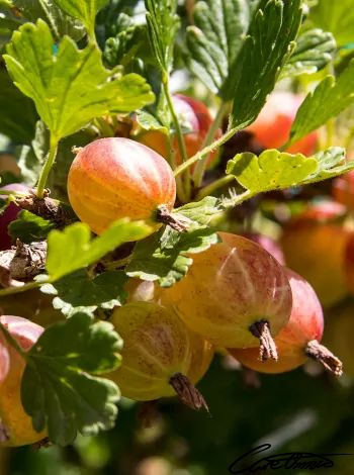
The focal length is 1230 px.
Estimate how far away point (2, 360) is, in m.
0.190
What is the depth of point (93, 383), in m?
0.186
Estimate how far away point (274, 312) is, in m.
0.206
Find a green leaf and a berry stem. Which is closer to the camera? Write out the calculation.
Green leaf: at (69, 81), depth ≈ 18.9 cm
Berry stem: at (178, 138), depth ≈ 22.4 cm
Comparison: 18.9 < 22.4
Answer: green leaf
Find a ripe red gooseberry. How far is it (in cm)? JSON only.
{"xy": [234, 295], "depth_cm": 20.6}
